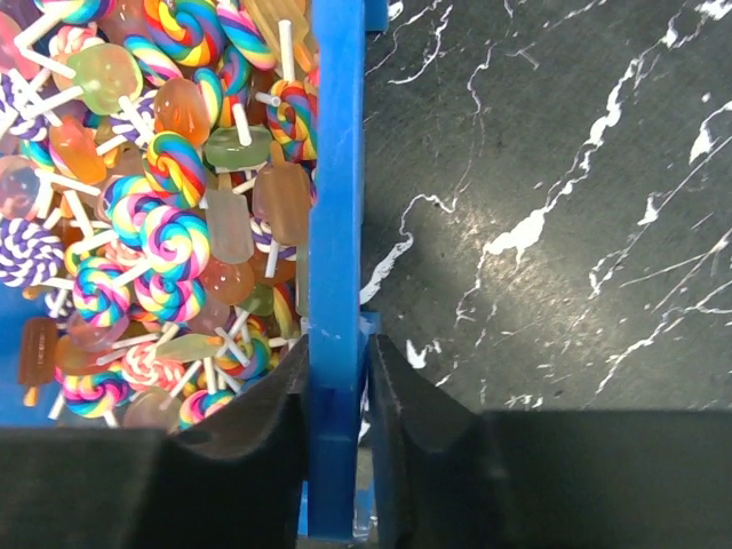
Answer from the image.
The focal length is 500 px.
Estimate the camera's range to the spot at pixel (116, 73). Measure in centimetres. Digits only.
16
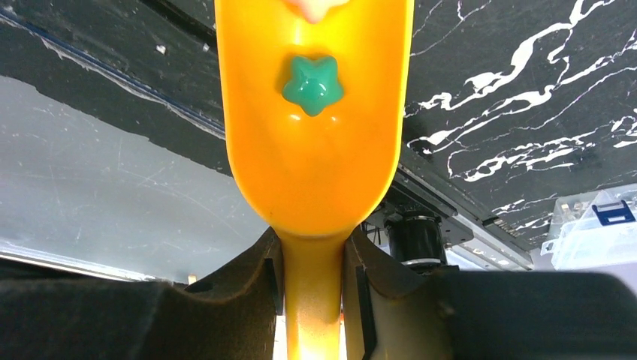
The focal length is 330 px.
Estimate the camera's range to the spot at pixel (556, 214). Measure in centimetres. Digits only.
38
